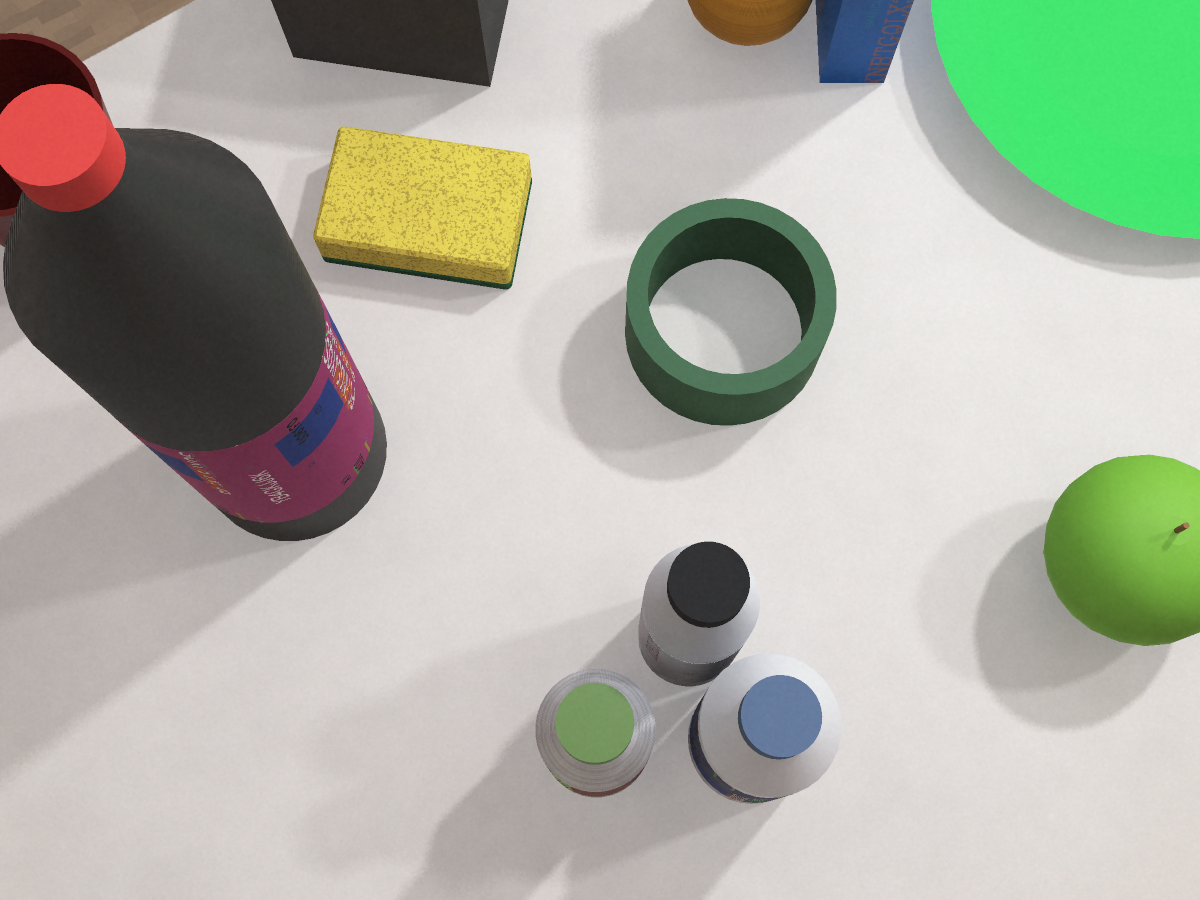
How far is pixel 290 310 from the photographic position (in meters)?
0.476

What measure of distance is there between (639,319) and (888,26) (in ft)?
0.620

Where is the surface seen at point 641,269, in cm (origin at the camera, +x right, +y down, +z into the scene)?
(1.9, -8.2, 65.2)

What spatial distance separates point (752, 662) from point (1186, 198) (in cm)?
33.4

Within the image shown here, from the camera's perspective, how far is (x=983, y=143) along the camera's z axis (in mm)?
722

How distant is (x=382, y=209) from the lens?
0.682m

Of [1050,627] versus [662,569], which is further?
[1050,627]

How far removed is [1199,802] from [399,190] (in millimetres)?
460

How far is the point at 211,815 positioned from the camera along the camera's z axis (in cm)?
63.4

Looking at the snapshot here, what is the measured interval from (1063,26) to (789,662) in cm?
38.2

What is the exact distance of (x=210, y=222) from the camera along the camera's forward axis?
16.86 inches

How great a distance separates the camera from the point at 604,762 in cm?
54.6

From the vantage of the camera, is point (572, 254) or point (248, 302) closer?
point (248, 302)

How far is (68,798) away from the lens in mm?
636

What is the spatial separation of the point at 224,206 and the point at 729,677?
0.867 feet

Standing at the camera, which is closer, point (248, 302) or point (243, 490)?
point (248, 302)

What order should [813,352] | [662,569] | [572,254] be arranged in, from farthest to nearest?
[572,254], [813,352], [662,569]

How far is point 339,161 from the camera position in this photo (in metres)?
0.689

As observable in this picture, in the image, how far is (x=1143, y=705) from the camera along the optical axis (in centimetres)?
64.6

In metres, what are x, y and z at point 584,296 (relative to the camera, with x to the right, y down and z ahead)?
(-0.008, -0.075, 0.700)

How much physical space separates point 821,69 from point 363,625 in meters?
0.357

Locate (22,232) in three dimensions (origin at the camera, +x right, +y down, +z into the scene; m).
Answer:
(-0.168, -0.063, 0.418)

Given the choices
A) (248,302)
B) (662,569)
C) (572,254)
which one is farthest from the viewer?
(572,254)
